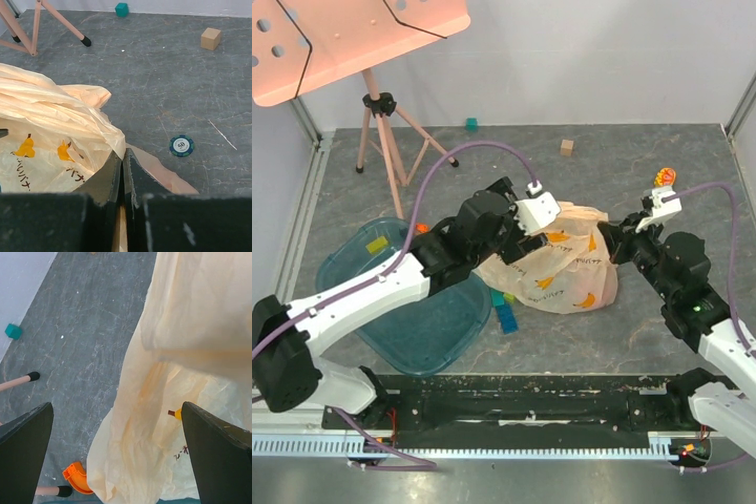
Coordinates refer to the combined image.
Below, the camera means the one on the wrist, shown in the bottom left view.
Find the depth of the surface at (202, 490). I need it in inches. About 4.5 in.
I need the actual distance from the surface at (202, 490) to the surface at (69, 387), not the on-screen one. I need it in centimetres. About 37.1 cm.
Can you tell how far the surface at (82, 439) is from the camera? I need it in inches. About 16.5 in.
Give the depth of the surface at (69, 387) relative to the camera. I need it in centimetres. About 45.1 cm.
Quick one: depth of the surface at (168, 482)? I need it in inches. About 8.6 in.
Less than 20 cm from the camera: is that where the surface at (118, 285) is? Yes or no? No.
